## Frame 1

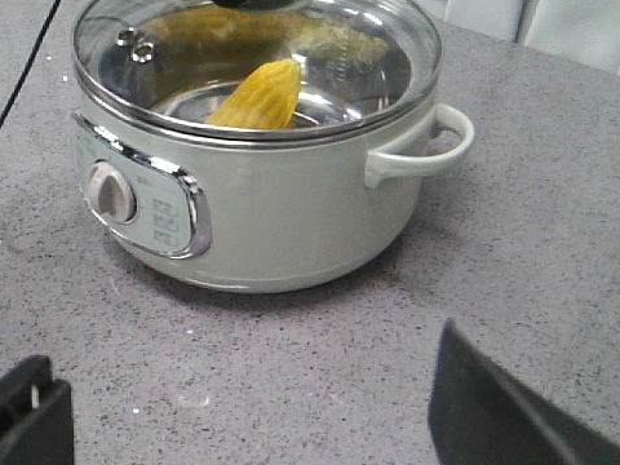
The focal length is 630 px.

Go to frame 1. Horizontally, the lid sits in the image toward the left.
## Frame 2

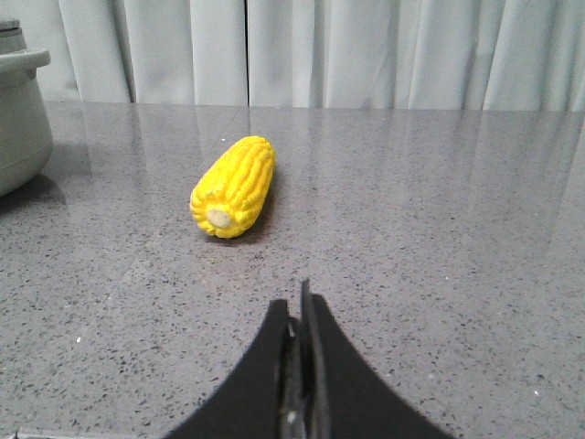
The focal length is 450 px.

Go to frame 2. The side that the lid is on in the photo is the left.
